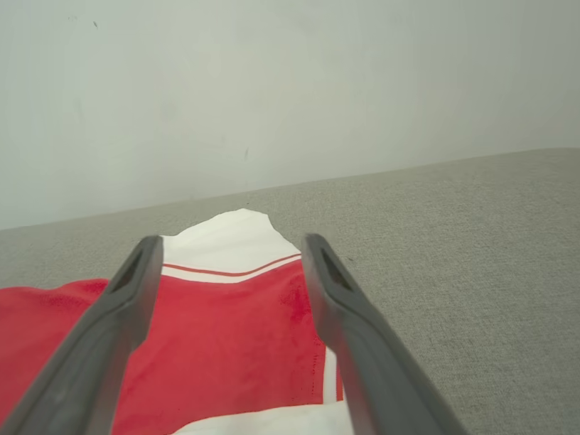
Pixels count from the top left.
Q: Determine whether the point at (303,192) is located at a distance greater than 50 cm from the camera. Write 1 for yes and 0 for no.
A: 0
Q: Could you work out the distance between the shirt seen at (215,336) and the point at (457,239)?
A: 19.5 cm.
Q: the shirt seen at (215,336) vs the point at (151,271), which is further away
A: The shirt seen at (215,336).
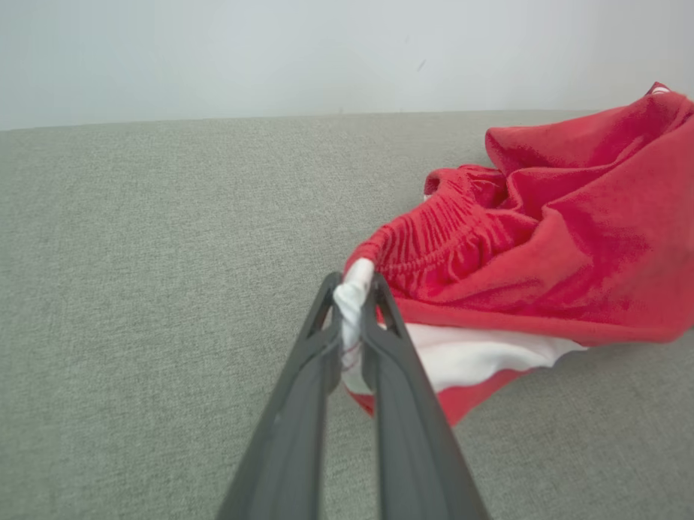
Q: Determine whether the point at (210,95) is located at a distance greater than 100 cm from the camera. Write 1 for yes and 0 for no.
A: 0
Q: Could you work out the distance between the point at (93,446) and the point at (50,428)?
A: 1.9 cm.
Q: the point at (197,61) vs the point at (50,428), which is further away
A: The point at (197,61).
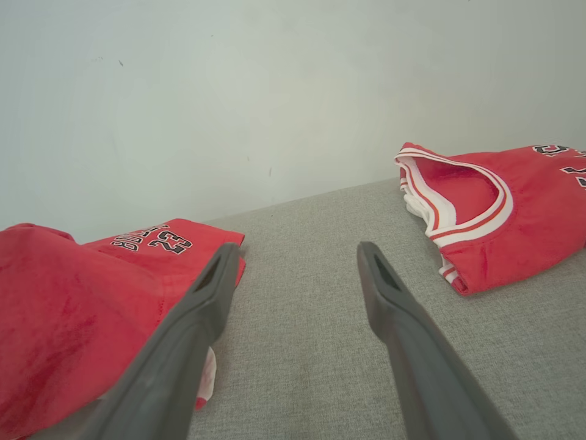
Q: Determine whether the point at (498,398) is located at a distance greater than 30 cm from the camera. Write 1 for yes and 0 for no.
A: 0
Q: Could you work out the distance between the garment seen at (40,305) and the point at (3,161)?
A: 57.5 cm.
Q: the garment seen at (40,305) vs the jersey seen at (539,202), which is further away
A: The jersey.
